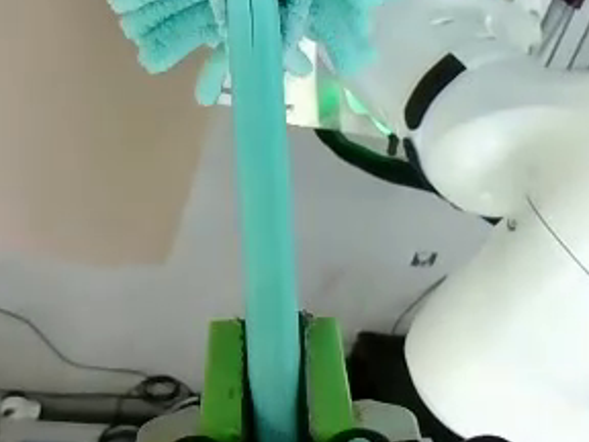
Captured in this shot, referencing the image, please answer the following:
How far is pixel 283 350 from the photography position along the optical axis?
0.428ft

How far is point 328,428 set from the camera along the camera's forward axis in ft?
0.384

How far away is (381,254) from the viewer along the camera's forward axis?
6.120 ft

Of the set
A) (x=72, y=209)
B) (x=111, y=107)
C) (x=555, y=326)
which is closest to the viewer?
(x=555, y=326)

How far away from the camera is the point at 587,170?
0.360m

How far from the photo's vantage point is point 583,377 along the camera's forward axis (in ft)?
1.185

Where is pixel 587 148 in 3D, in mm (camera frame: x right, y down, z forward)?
(154, -35, 367)

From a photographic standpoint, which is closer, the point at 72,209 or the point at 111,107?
the point at 111,107

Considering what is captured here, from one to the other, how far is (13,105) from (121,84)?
0.074 metres

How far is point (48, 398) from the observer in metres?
1.936

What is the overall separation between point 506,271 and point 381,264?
1.512 meters

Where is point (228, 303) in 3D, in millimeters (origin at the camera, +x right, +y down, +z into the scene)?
(-166, 211, 1876)

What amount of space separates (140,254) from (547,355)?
1.062ft

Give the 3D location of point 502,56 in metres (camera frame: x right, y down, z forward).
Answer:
(0.137, -0.105, 0.466)

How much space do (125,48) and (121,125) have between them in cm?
5.9

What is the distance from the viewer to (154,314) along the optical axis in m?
1.841

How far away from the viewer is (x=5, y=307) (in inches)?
67.44

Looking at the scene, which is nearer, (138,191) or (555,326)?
(555,326)

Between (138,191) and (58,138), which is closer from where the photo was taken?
(58,138)

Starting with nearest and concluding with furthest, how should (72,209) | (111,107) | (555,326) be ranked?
(555,326)
(111,107)
(72,209)

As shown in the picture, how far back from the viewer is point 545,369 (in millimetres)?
364

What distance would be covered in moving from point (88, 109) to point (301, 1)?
0.369m

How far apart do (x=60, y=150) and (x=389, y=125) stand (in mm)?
237
